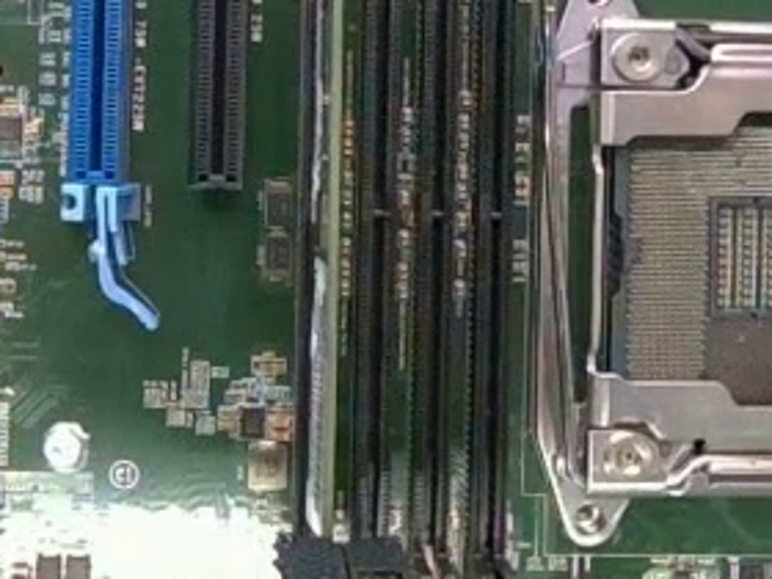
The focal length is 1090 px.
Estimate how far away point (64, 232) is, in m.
0.194
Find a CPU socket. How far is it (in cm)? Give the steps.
Pixel: (762, 315)
Edges: (765, 26), (765, 494)
Span in pixels = 494 − 26 = 468 px
Actual span ≈ 8.4 cm
Depth = focal length × actual span / span in pixels = 1090 × 8.4 / 468 = 19.6 cm
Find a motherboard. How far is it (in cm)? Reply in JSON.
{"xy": [155, 45], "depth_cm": 19.4}
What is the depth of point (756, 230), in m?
0.194
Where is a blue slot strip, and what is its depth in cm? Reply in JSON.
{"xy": [100, 197], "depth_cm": 18.3}
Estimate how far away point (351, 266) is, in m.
0.193
